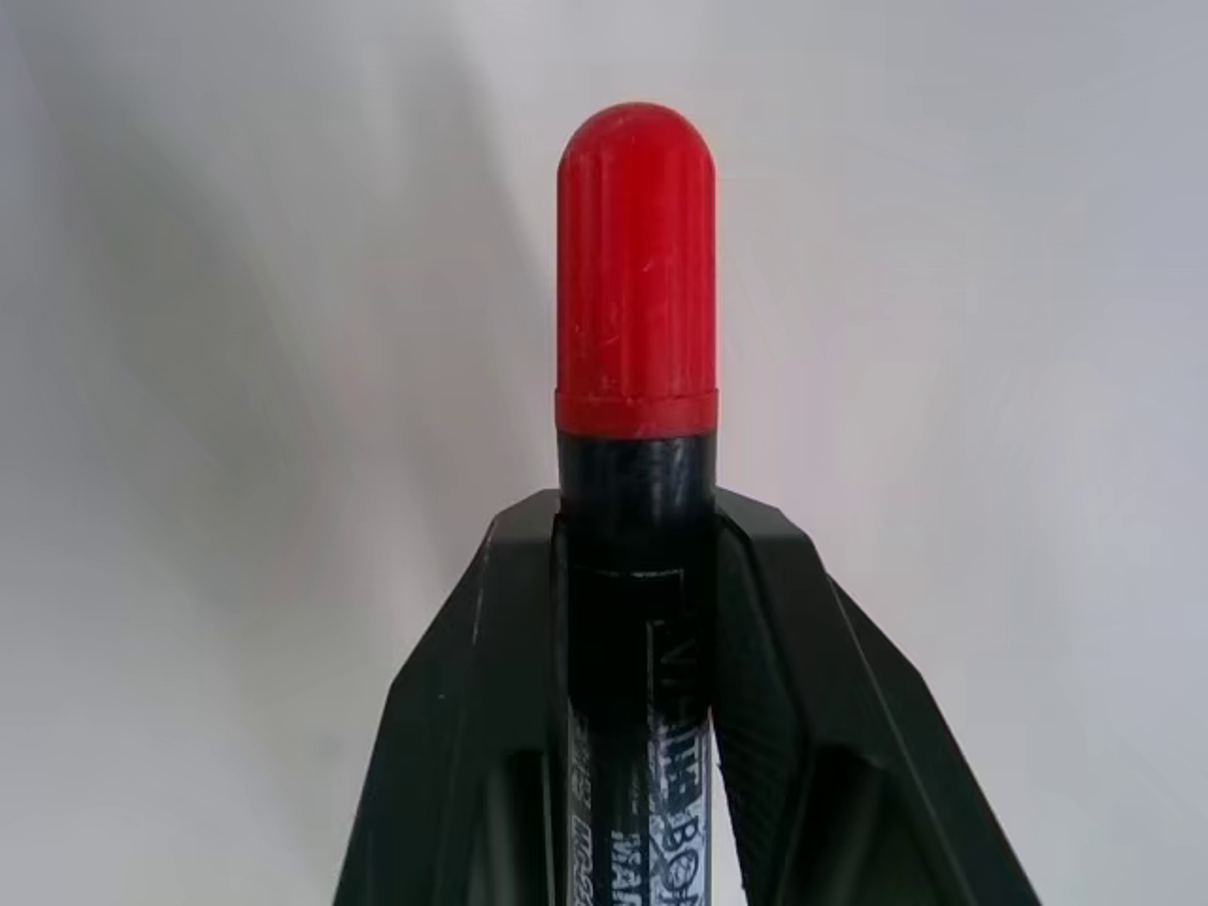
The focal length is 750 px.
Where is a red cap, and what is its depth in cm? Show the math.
Pixel: (638, 263)
Endpoints: (637, 104), (637, 438)
Span in pixels = 438 - 104 = 334 px
Physical span ≈ 3.3 cm
Depth = focal length × physical span / span in pixels = 750 × 3.3 / 334 = 7.4 cm
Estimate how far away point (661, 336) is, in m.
0.075
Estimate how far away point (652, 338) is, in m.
0.075
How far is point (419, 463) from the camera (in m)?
0.129
